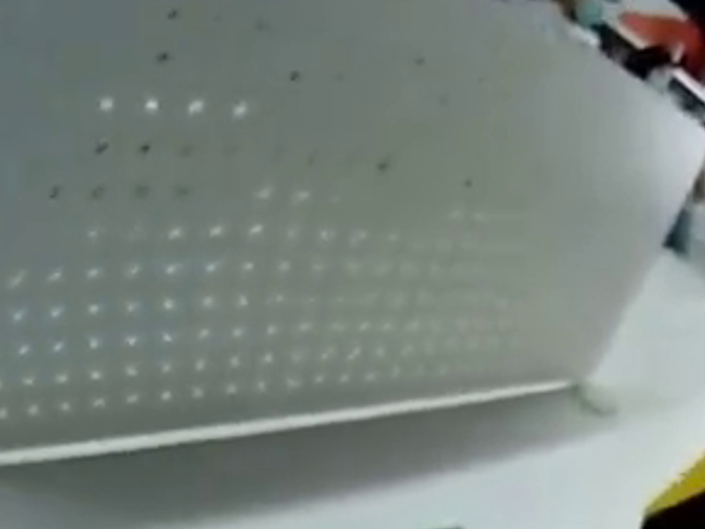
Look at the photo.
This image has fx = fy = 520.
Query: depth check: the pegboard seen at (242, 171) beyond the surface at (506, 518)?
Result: No.
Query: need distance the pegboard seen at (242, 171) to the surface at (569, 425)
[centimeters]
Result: 45.3 centimeters.
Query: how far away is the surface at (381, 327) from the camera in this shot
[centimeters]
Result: 42.5 centimeters.
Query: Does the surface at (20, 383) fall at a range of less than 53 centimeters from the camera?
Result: Yes.
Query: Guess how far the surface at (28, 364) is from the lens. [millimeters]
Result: 298 millimeters.
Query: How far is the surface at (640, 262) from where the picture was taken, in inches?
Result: 21.5 inches.
